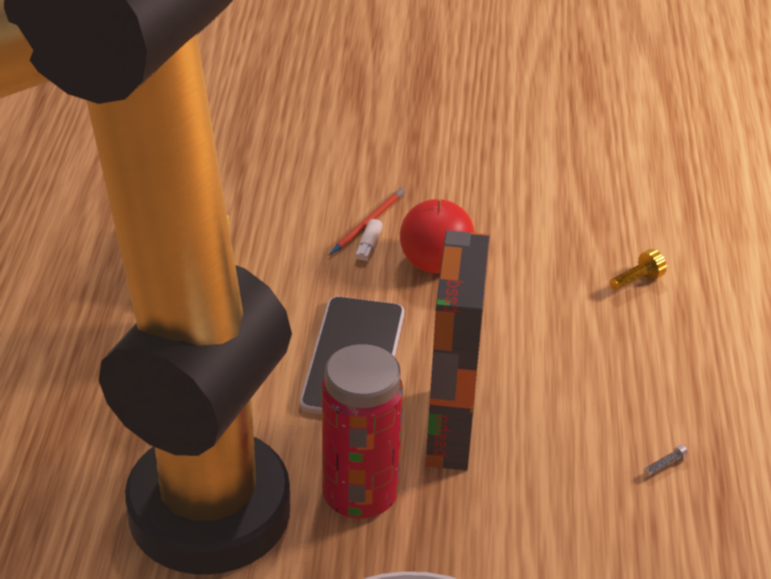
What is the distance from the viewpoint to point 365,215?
147.1 centimetres

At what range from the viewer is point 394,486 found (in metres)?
1.166

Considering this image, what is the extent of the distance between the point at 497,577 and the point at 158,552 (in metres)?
0.262

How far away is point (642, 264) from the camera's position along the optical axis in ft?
4.571

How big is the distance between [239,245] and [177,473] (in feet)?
1.251

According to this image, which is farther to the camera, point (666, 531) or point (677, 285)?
point (677, 285)

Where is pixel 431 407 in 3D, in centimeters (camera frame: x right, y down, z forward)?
(3.7, 9.4, 117.1)

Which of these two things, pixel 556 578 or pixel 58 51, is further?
pixel 556 578

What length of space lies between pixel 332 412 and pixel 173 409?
13.5 centimetres

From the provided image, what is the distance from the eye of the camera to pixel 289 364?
1305mm

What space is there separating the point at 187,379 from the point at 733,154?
2.600ft

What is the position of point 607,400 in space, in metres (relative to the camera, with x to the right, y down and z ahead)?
(0.195, 0.097, 1.282)

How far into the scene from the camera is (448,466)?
3.981ft

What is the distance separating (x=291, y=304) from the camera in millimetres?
1366

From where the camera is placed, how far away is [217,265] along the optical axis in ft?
3.221

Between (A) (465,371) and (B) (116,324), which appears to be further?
(B) (116,324)

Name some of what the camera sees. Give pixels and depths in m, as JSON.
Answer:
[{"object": "bolt", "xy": [666, 460], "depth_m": 1.217}, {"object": "jar", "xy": [361, 430], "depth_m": 1.100}]

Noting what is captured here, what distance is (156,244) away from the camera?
0.951 m
